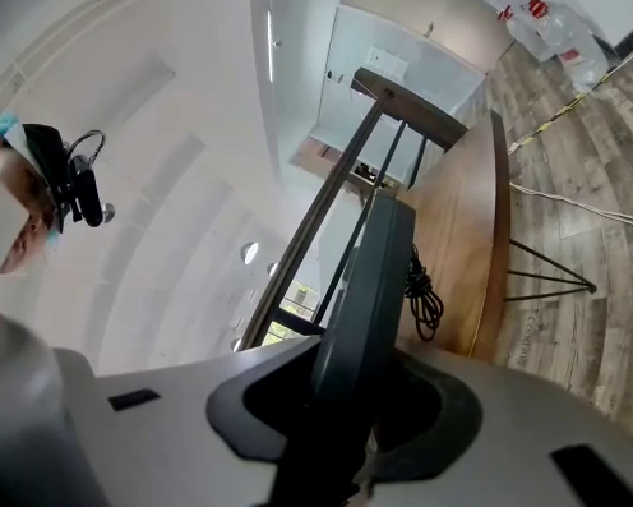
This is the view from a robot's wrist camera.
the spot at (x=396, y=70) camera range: 7 feet.
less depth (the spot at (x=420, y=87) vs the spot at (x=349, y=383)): The spot at (x=349, y=383).
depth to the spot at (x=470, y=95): 6 feet.
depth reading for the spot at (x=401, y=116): 3 feet.
